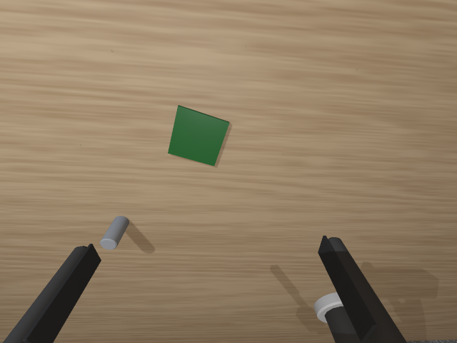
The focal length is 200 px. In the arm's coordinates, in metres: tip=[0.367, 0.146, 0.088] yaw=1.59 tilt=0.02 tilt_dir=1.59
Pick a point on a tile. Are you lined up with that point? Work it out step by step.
Tile: pixel (197, 136)
Going straight down, the gripper lands at: (214, 136)
Gap right in the picture: about -0.019 m
Gap up in the picture: about 0.001 m
Picture right, in the arm's axes = (cos(yaw), sin(yaw)) = (cos(1.59), sin(1.59)) = (-0.019, 1.000)
Picture up, in the arm's axes = (-sin(yaw), cos(yaw)) = (-1.000, -0.019)
Move = gap right * picture right + gap up * picture up = -0.019 * (-0.019, 1.000) + 0.001 * (-1.000, -0.019) = (-0.001, -0.019) m
Goal = tip + move = (0.367, 0.146) + (-0.001, -0.019) = (0.366, 0.127) m
Length of the move = sqrt((-0.001)^2 + (-0.019)^2) = 0.019 m
Lined up (within 0.02 m)? 0.019 < 0.02, so yes
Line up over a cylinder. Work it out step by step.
Cylinder: pixel (114, 233)
Going straight down, the gripper lands at: (214, 136)
Gap right in the picture: about -0.134 m
Gap up in the picture: about -0.114 m
Picture right, in the arm's axes = (cos(yaw), sin(yaw)) = (cos(1.59), sin(1.59)) = (-0.019, 1.000)
Picture up, in the arm's axes = (-sin(yaw), cos(yaw)) = (-1.000, -0.019)
Move = gap right * picture right + gap up * picture up = -0.134 * (-0.019, 1.000) + (-0.114) * (-1.000, -0.019) = (0.117, -0.132) m
Goal = tip + move = (0.367, 0.146) + (0.117, -0.132) = (0.484, 0.014) m
Length of the move = sqrt(0.117^2 + (-0.132)^2) = 0.176 m
Already lined up (within 0.02 m)? 0.176 >= 0.02, so no
